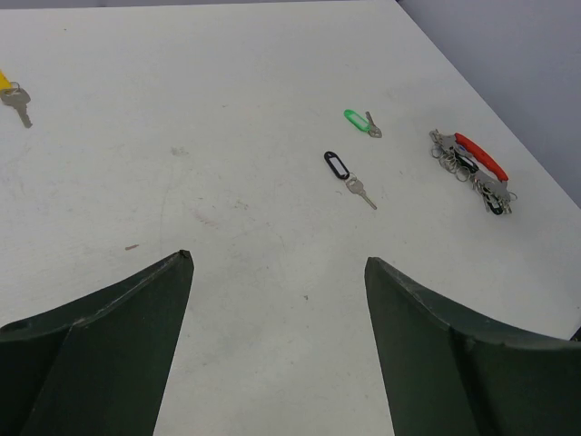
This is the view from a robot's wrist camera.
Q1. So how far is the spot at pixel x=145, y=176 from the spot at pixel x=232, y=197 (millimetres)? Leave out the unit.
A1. 98

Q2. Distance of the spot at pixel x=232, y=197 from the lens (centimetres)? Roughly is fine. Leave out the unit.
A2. 41

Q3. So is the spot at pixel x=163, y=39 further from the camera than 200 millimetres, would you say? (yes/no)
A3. Yes

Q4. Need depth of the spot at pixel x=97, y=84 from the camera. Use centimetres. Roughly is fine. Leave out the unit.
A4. 43

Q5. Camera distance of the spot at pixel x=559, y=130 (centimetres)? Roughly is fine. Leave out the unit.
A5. 66

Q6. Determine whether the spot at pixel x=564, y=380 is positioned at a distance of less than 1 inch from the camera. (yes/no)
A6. No

